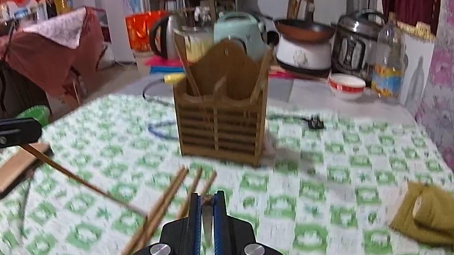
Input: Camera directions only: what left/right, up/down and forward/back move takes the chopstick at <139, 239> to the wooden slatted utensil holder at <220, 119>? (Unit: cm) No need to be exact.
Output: Right: 11 centimetres, up: 16 centimetres and forward: 12 centimetres
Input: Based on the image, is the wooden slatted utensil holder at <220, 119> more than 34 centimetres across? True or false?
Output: False
